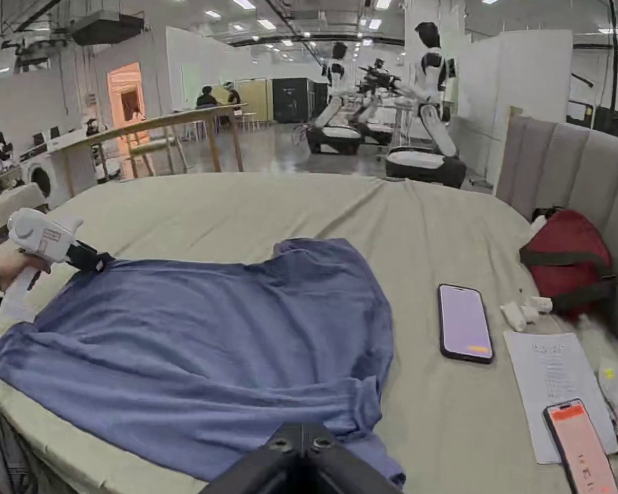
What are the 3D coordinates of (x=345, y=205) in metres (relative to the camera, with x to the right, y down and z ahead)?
(0.102, -0.120, 0.822)

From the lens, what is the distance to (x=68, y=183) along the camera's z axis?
2158 millimetres

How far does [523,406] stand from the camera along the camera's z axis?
0.256 m

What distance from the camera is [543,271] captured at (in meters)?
0.464

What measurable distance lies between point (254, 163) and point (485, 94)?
113.92 inches

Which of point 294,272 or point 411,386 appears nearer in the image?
point 411,386

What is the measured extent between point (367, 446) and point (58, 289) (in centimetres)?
65.0

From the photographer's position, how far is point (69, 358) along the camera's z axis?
30.8 cm

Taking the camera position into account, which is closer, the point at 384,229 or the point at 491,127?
the point at 384,229

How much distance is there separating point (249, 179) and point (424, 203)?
0.637 m

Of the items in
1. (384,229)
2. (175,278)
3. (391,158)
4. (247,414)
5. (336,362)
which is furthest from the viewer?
(391,158)

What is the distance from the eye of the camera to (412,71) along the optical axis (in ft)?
6.744

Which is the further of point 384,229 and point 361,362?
point 384,229

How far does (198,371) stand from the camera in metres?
0.312

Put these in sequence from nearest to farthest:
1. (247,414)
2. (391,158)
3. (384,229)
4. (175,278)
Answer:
(247,414), (175,278), (384,229), (391,158)

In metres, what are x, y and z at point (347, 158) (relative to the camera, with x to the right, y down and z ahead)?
(0.489, -1.156, 3.707)

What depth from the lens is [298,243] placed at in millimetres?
544

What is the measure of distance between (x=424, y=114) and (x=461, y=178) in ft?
2.080

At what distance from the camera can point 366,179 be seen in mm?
1102

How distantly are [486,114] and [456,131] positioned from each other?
2.539 ft

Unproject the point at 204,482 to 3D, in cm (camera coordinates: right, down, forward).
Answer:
(-10.1, 21.9, 20.0)

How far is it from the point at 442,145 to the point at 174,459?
2.699 meters

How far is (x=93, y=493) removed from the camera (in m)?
0.186
